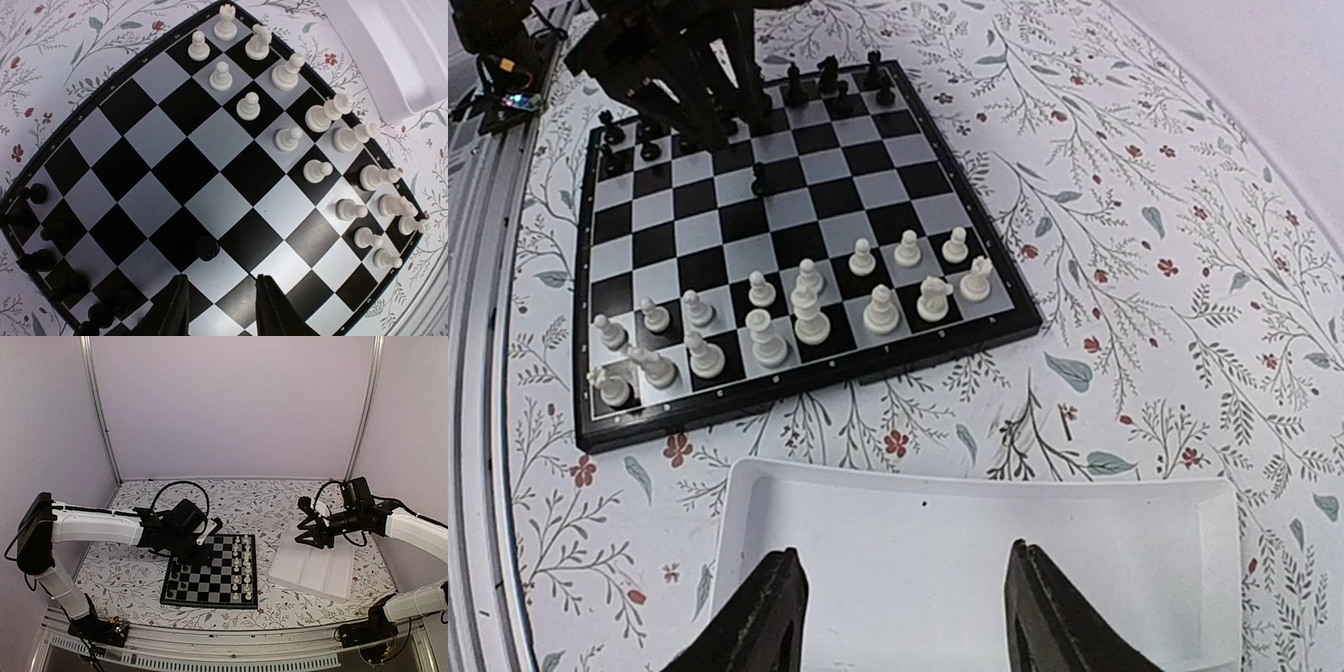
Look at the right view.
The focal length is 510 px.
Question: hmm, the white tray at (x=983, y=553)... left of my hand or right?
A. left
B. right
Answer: B. right

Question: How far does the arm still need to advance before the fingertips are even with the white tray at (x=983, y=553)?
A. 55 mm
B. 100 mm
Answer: B. 100 mm

